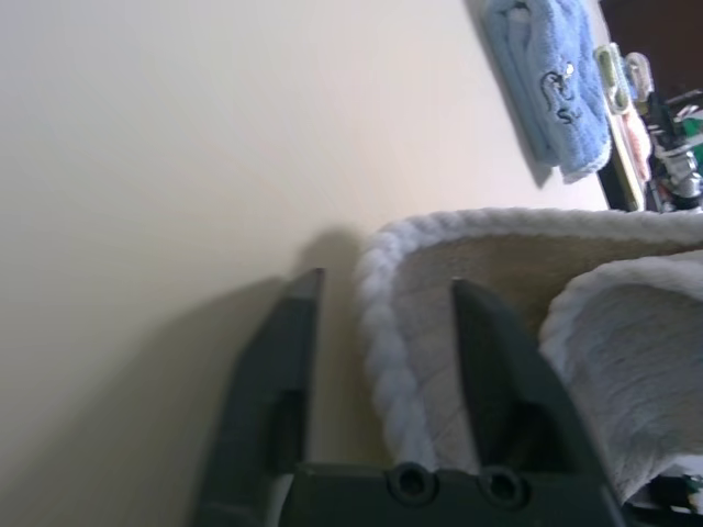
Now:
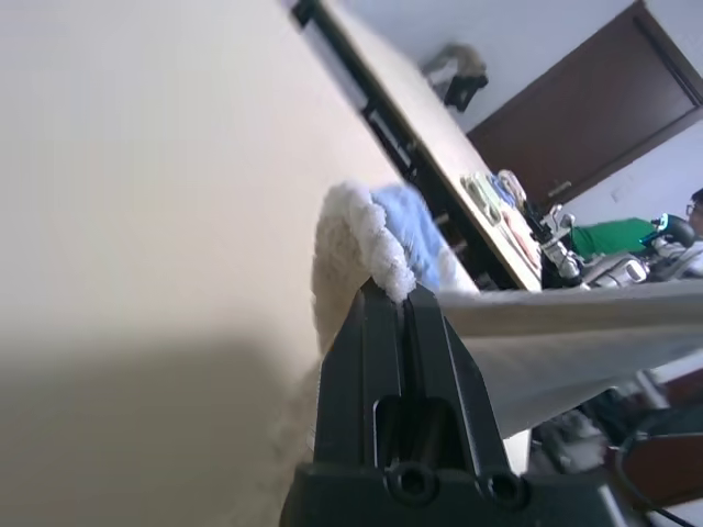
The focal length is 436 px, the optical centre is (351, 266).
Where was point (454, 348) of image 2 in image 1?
on the gripper
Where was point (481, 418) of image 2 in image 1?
on the gripper
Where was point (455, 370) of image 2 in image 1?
on the gripper
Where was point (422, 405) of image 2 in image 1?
on the gripper
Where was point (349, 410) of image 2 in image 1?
on the gripper
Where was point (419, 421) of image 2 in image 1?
on the gripper
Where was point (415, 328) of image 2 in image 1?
on the gripper
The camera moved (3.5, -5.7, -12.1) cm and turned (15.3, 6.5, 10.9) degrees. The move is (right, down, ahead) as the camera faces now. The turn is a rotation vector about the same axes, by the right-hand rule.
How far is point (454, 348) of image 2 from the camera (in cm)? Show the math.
Match in image 1: it moves with the camera, so can't triangulate
Depth ≈ 9.4 cm
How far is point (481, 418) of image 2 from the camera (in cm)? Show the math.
Match in image 1: it moves with the camera, so can't triangulate
Depth ≈ 7.8 cm
